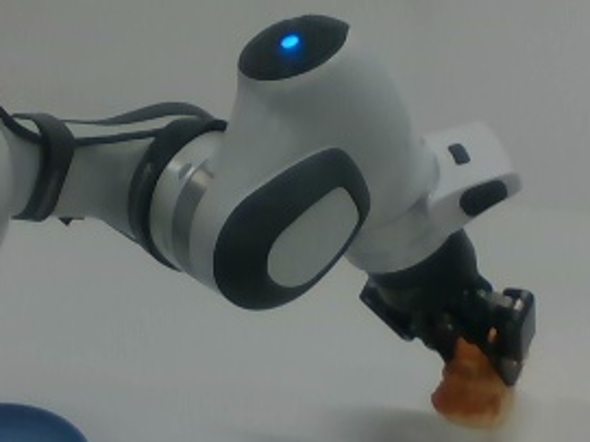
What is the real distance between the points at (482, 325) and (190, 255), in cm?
27.1
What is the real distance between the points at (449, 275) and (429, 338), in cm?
11.1
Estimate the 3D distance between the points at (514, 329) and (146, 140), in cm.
29.4
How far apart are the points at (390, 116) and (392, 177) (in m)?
0.043
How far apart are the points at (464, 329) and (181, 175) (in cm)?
26.5
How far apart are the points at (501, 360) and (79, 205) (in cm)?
34.3
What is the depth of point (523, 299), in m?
0.922
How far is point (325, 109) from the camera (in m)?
0.781
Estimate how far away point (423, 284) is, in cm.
89.9
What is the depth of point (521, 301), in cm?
92.2
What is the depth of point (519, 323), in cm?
91.7
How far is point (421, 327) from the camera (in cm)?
98.3
